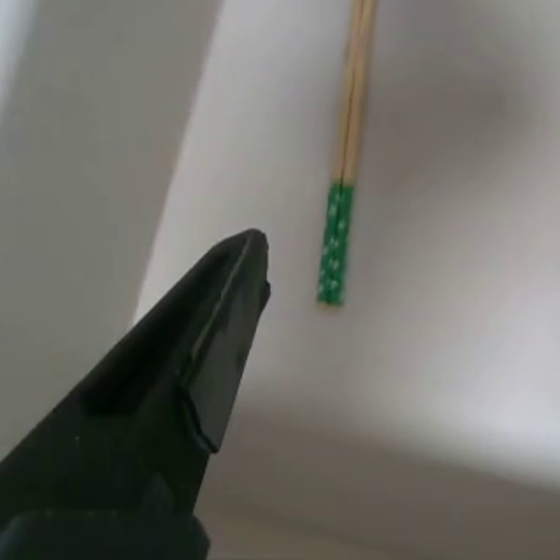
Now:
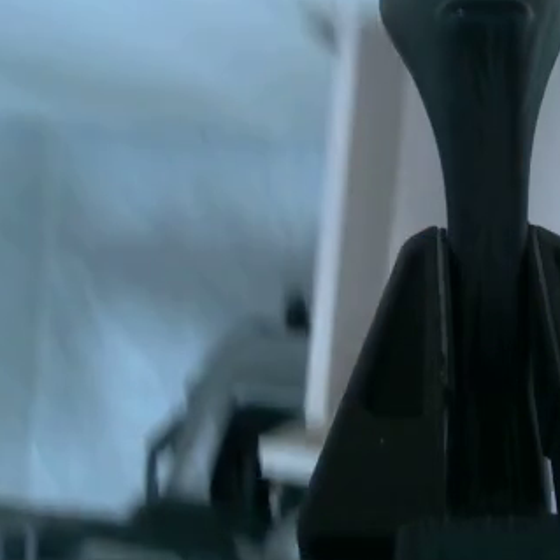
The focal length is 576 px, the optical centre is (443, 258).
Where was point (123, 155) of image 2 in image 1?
out of view
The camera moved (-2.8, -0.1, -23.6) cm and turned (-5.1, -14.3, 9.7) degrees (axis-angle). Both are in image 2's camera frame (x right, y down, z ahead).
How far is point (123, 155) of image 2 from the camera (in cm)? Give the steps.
Same point in image 1: out of view, so can't triangulate
Depth: about 107.8 cm
